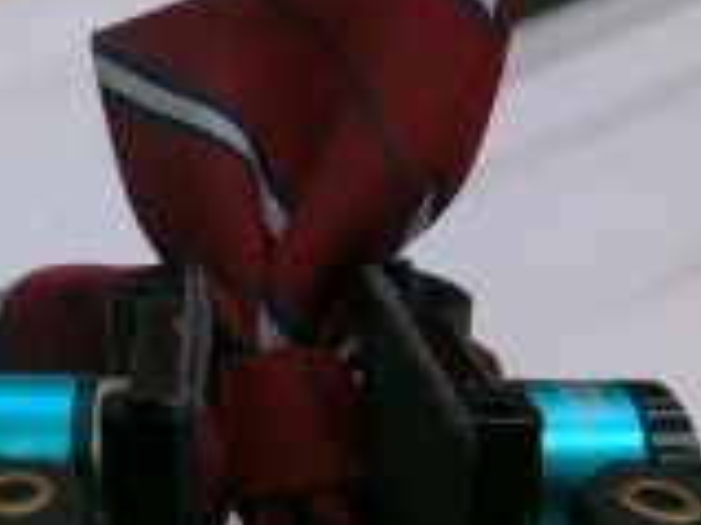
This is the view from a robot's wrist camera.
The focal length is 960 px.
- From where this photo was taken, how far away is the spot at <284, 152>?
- 4.5 inches.
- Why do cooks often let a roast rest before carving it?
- Resting helps the meat hold on to its juices when it is cut.
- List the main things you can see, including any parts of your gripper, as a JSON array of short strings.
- ["dark red striped fabric, like a necktie", "two black gripper jaws", "bright blue cylindrical gripper parts", "pale surface"]
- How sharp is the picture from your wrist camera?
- Somewhat blurry and low-resolution.
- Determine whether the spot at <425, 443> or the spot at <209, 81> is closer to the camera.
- The spot at <425, 443>.
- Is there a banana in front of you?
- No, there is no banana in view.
